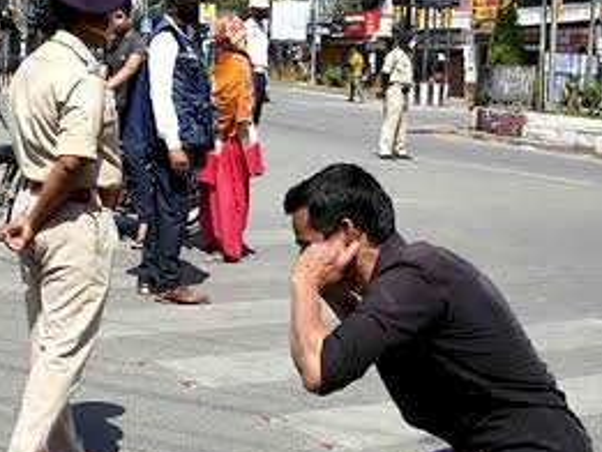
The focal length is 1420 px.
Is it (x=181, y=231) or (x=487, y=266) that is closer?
(x=181, y=231)

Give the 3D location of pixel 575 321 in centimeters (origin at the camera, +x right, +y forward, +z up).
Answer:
(172, 900, -60)

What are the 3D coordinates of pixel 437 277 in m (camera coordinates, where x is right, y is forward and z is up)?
(0.31, 3.30, -0.12)

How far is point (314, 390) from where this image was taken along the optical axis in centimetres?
333

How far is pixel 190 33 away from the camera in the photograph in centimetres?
916

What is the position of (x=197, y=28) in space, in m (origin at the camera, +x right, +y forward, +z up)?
(-0.68, 9.35, 1.28)

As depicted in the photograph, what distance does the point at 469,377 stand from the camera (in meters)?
3.35

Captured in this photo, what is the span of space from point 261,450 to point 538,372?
2.60m

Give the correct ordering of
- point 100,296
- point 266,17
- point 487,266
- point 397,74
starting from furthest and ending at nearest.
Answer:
point 397,74
point 266,17
point 487,266
point 100,296

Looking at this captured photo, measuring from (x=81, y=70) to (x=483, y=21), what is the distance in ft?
215

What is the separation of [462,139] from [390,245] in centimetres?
2826

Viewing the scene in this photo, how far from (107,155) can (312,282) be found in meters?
2.26

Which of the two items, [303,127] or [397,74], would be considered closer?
[397,74]

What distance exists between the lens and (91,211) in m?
5.22

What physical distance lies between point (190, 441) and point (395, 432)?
938mm

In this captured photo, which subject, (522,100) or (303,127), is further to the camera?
(522,100)

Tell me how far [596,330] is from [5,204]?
15.8 feet

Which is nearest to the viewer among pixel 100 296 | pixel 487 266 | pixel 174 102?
pixel 100 296

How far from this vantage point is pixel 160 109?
884 centimetres

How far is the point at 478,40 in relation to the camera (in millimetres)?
67773

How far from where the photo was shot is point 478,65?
66754 mm

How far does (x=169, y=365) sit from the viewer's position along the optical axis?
730 centimetres

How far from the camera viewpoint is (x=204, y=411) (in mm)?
6434
